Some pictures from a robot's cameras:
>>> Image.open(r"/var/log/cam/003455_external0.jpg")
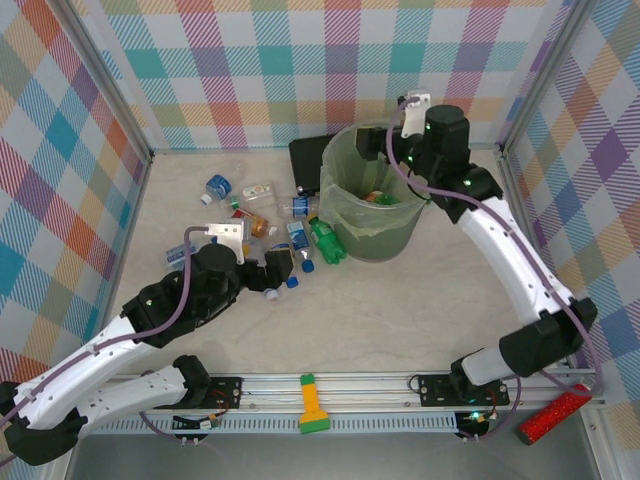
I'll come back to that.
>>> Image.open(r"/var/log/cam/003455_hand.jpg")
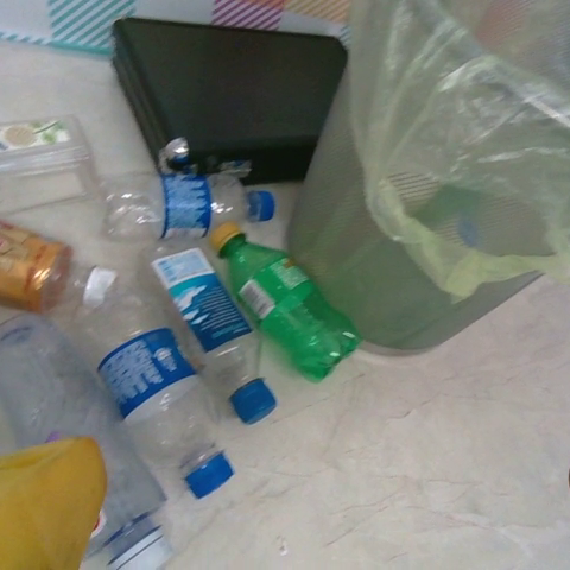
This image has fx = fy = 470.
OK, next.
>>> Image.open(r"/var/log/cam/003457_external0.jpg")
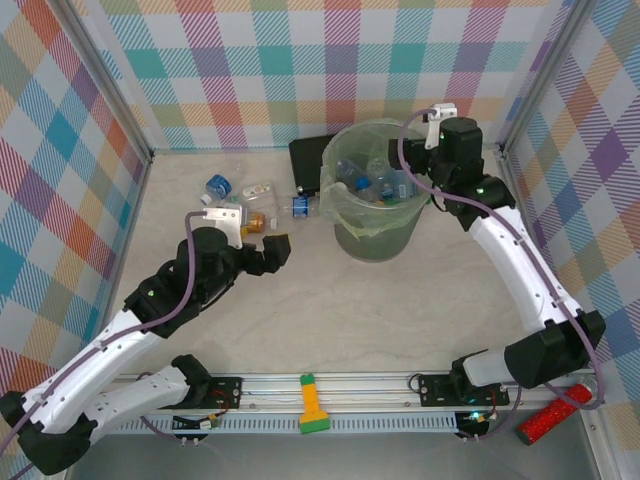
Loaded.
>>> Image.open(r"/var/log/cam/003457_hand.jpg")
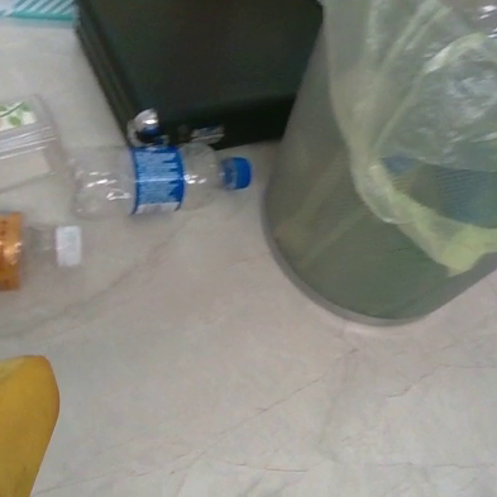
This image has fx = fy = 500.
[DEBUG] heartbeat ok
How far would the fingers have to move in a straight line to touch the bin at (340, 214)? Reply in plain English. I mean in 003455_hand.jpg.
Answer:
The gap between the jaw tips and the bin at (340, 214) is about 28.3 centimeters.
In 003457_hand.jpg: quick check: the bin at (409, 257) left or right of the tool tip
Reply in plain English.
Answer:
In the photo, the bin at (409, 257) is found to the right of the gripper.
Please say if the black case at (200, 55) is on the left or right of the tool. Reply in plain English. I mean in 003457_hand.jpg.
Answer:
Relative to the end effector, the black case at (200, 55) falls on the left.
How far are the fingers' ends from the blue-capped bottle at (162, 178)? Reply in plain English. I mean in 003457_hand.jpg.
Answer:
Measured from the fingertips, the blue-capped bottle at (162, 178) is 33.5 centimeters away.
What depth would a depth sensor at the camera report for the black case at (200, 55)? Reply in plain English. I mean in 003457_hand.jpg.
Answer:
From where the picture was taken, the black case at (200, 55) is about 49.3 centimeters away.
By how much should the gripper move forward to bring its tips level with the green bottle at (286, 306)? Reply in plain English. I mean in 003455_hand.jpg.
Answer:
The forward distance from the fingertips along the gripper's axis to the green bottle at (286, 306) is 26.8 centimeters.
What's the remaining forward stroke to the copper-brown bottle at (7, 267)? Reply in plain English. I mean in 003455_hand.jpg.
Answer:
Looking down the gripper's axis, the fingertips are behind the copper-brown bottle at (7, 267) by 21.9 centimeters.
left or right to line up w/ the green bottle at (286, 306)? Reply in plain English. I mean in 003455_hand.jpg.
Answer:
Aligning the TCP with the green bottle at (286, 306) requires a shift to the left.
